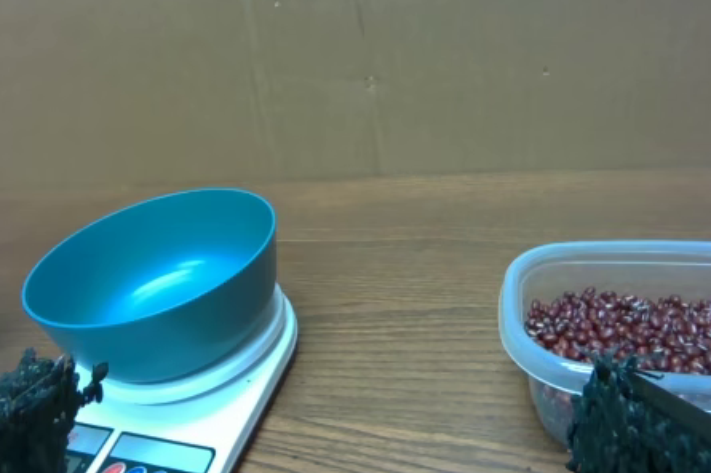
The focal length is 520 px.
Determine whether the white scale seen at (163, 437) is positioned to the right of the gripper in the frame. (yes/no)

no

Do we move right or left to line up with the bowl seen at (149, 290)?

left

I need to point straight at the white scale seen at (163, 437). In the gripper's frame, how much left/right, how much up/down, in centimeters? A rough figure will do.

10 centimeters to the left, 18 centimeters down

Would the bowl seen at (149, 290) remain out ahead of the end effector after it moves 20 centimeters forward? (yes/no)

yes

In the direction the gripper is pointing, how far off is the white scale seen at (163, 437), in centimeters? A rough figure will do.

15 centimeters

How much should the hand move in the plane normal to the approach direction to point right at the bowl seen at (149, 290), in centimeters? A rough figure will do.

15 centimeters to the left, 17 centimeters down

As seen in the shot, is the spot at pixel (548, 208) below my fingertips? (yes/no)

no

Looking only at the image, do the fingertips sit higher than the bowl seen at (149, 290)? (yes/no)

no

